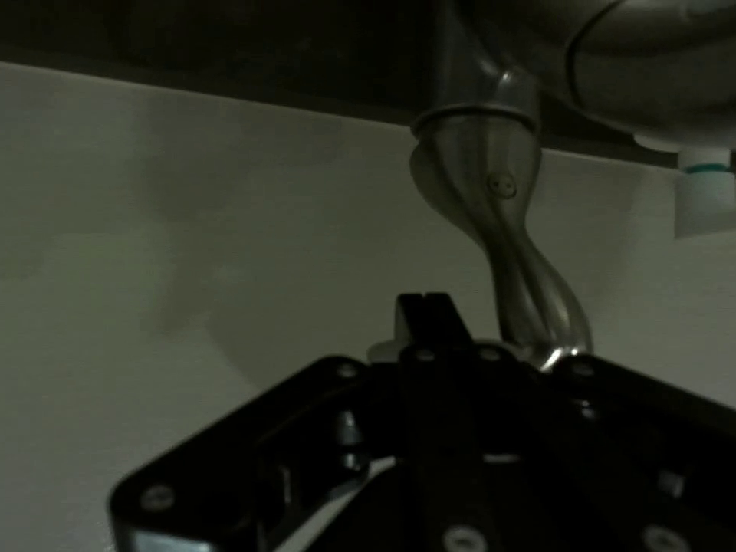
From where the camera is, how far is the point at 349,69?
30.7 centimetres

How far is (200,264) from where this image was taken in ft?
0.99

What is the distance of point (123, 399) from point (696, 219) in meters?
0.29

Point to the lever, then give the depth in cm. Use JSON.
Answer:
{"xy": [499, 208], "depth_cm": 19.1}

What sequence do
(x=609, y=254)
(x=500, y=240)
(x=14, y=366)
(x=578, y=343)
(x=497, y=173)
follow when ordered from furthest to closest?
(x=609, y=254), (x=14, y=366), (x=497, y=173), (x=500, y=240), (x=578, y=343)

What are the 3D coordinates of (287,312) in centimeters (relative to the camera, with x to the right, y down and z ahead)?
(-4.5, 2.0, 31.0)

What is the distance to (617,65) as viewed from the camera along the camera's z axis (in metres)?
0.12

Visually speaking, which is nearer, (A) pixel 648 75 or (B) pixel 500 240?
(A) pixel 648 75

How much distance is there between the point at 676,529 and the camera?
0.07 metres

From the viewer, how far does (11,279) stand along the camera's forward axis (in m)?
0.28

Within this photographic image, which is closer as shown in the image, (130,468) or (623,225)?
(130,468)

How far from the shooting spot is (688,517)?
76 millimetres

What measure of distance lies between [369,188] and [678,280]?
201mm

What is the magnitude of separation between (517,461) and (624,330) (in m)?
0.28

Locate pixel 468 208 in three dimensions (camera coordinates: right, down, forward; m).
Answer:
(0.034, -0.023, 0.195)

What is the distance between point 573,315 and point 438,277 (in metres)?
0.18

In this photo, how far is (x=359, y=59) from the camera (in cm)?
30.7

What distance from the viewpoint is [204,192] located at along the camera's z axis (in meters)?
0.30
